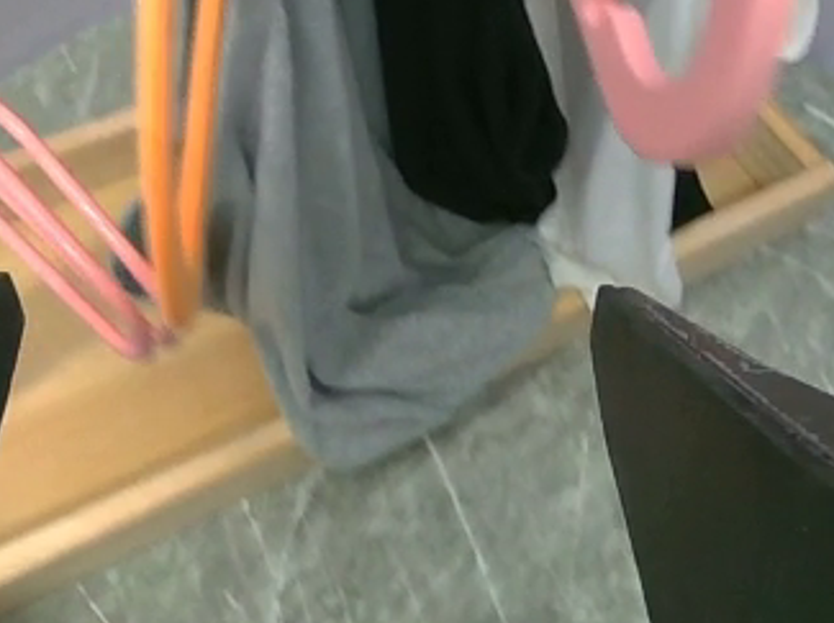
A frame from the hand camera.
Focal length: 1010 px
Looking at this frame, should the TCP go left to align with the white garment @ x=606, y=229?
No.

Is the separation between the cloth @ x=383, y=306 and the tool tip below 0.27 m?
No.

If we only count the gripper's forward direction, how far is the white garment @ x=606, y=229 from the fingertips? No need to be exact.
~0.23 m.

